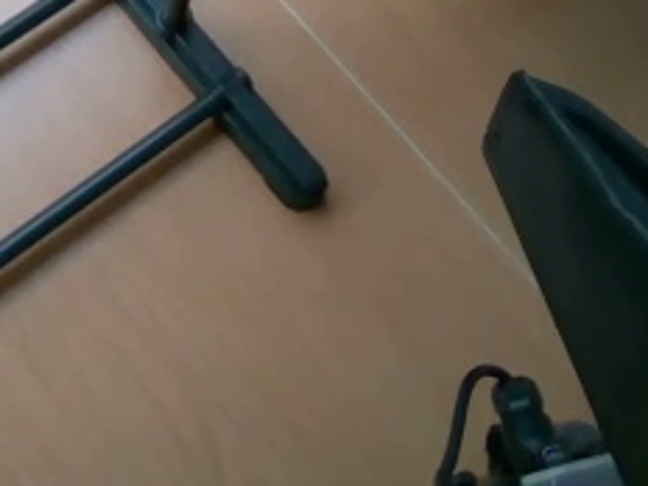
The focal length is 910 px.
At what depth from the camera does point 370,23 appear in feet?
2.80

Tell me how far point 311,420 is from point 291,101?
27.1 centimetres

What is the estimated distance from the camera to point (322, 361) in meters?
0.77

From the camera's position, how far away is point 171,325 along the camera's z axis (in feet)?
2.41

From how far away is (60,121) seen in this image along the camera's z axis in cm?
74.1

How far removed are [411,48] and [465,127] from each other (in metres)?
0.09

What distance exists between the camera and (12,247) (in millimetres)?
700

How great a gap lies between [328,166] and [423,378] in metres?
0.19

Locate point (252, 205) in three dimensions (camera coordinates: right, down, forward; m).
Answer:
(-0.061, -0.032, 0.780)

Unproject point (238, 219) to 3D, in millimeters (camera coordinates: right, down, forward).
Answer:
(-72, -20, 772)

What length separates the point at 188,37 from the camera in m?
0.78

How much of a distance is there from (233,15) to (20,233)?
0.924 ft

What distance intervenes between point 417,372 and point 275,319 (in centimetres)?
12.1

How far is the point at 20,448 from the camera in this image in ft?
2.23

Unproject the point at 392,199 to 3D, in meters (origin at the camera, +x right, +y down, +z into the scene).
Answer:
(0.054, -0.039, 0.817)

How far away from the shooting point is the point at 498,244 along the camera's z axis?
833 mm

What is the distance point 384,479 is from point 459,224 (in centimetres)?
22.2

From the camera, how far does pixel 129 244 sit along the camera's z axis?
74.0 centimetres
